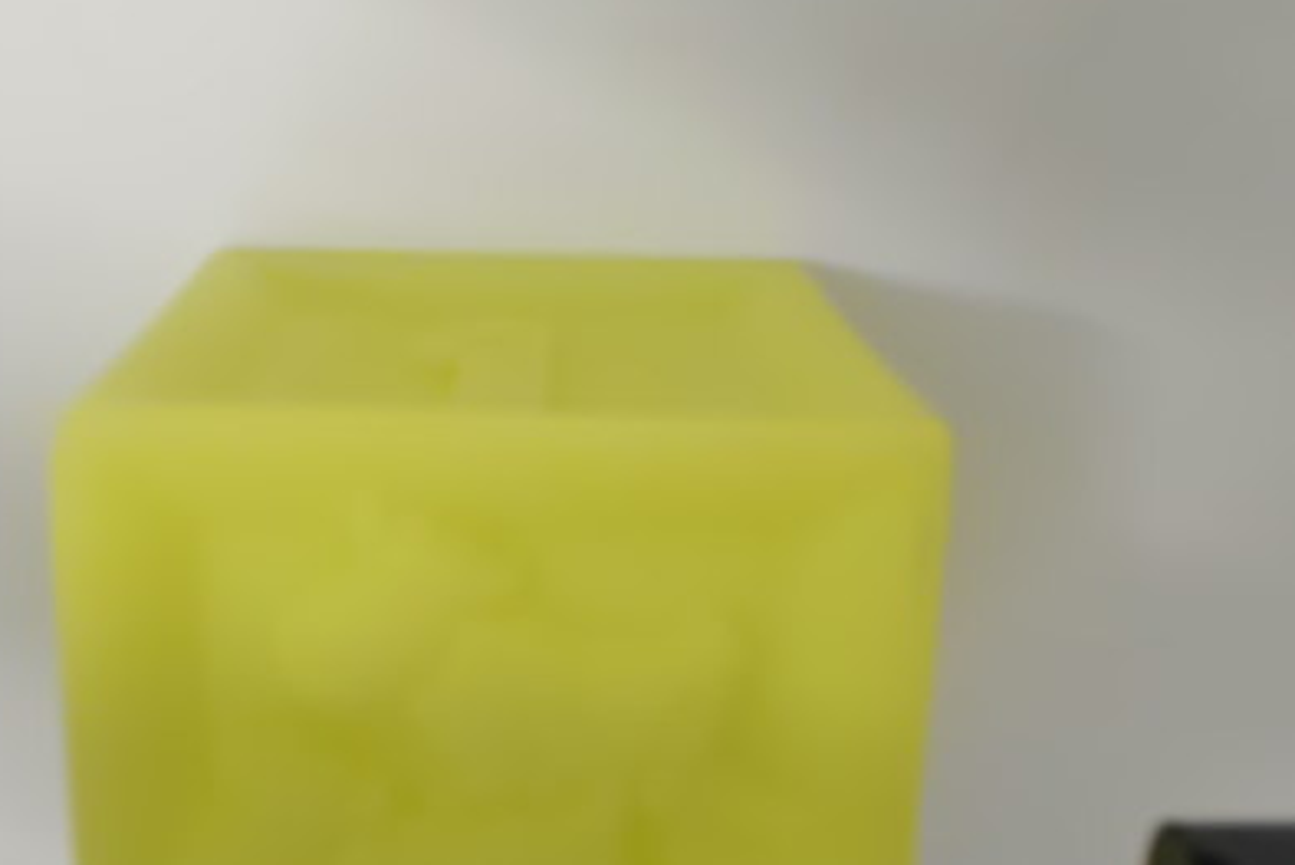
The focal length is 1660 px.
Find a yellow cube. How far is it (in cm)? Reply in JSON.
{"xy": [501, 583], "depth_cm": 10.3}
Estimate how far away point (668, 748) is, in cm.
10.5
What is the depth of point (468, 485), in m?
0.102
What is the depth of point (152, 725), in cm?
10.6
